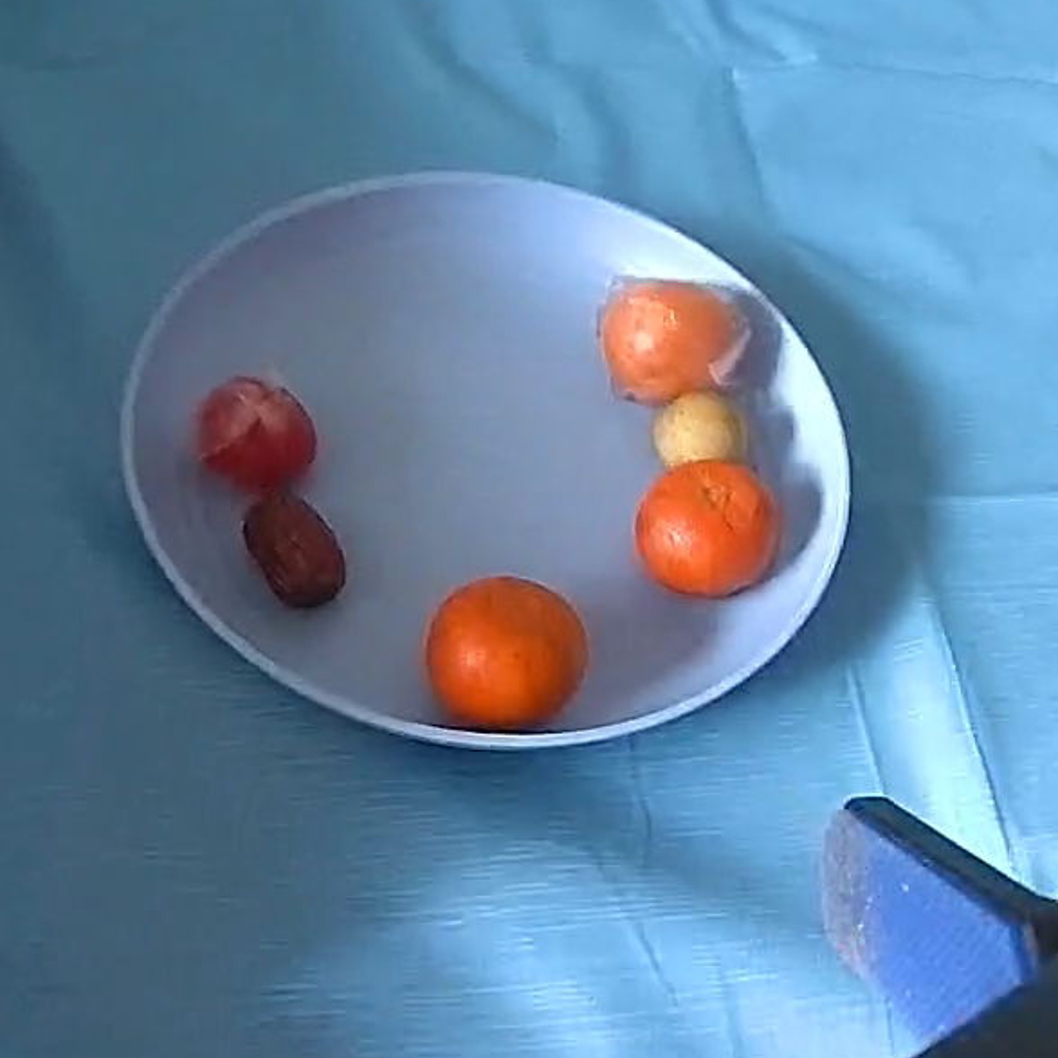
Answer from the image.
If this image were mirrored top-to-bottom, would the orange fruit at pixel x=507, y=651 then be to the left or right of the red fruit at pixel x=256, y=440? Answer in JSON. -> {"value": "right"}
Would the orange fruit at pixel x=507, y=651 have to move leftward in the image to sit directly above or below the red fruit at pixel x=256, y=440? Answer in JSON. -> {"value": "yes"}
